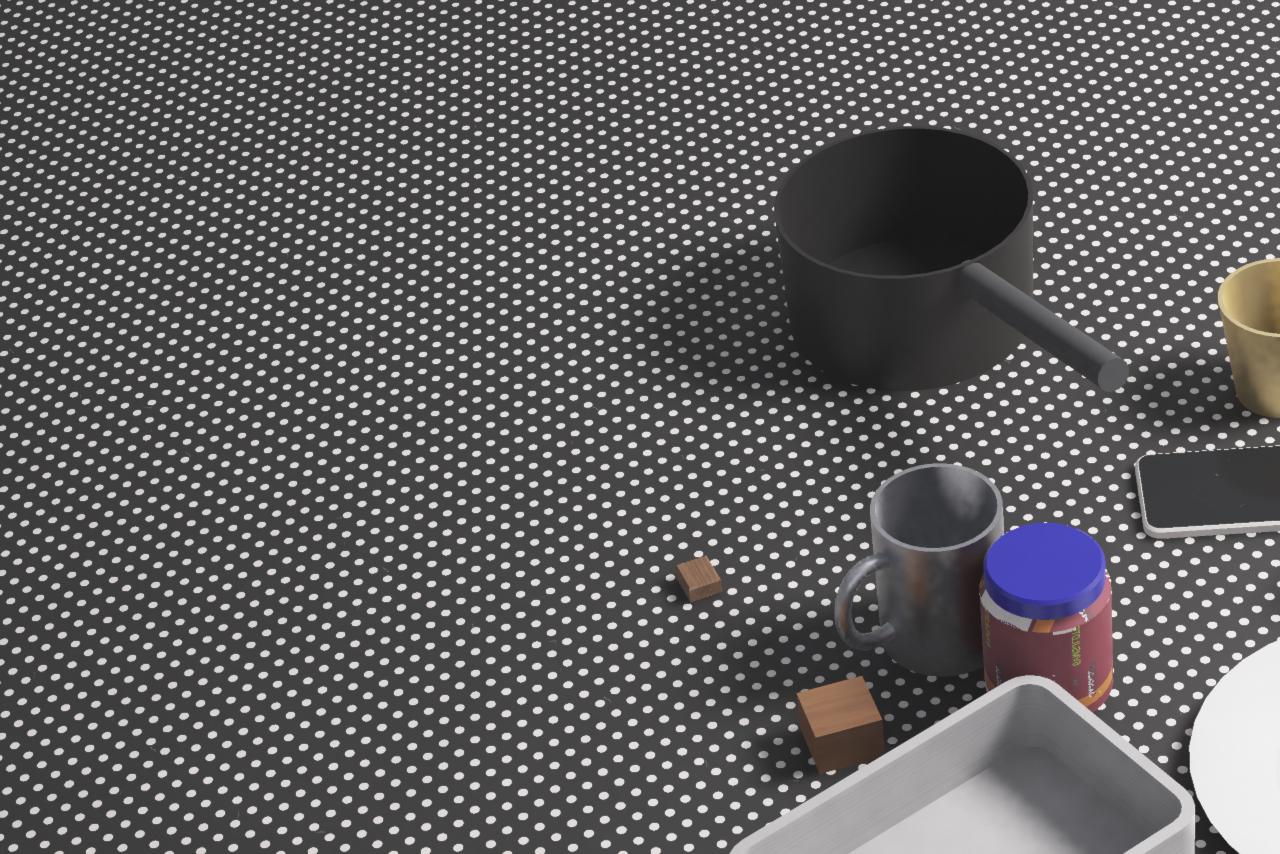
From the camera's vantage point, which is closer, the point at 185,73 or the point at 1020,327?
the point at 1020,327

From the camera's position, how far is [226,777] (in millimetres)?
1781

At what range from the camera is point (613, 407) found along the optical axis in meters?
2.003

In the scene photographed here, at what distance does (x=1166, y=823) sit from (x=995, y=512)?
218mm

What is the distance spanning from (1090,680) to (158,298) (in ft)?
2.565

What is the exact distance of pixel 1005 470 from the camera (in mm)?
1910

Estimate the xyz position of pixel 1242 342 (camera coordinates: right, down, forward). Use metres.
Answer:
(0.376, -0.053, 1.882)

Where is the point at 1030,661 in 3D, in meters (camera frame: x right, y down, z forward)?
(0.220, 0.132, 1.698)

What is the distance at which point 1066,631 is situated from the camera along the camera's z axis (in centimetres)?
168.2

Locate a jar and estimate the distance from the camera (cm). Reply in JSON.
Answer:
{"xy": [1048, 611], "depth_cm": 167.5}

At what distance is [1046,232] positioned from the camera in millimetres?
2096

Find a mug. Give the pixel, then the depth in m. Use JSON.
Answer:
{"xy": [927, 579], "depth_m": 1.728}

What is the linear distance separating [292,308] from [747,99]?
0.388 meters

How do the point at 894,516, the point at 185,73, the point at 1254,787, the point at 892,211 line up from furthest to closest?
1. the point at 185,73
2. the point at 892,211
3. the point at 894,516
4. the point at 1254,787

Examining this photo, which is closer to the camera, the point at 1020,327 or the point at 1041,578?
the point at 1041,578

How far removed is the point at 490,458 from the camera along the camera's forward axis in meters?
1.978

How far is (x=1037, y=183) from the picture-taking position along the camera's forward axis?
2141mm

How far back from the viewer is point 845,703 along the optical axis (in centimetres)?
172.7

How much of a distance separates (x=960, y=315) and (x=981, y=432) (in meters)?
0.077
